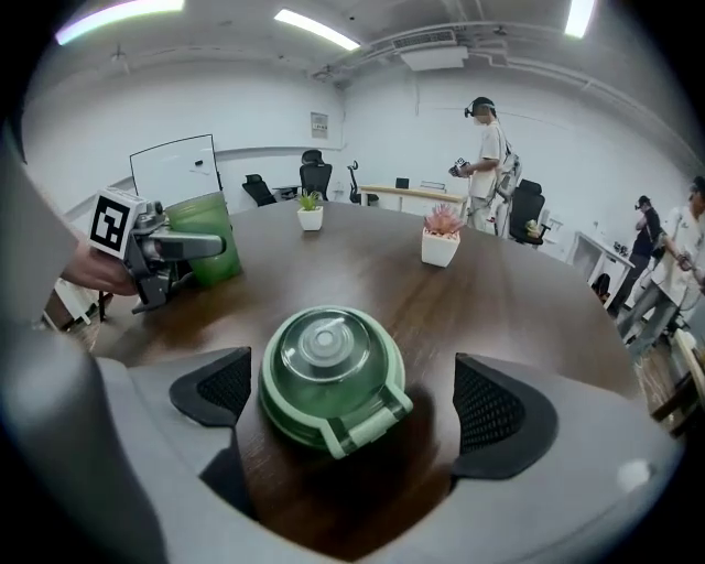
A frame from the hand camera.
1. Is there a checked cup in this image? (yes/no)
no
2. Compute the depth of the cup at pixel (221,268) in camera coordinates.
0.207 meters
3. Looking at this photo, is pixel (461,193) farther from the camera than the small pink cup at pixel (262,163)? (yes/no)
I'd need a view that shows the small pink cup, and this one doesn't.
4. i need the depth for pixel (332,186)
3.797 meters
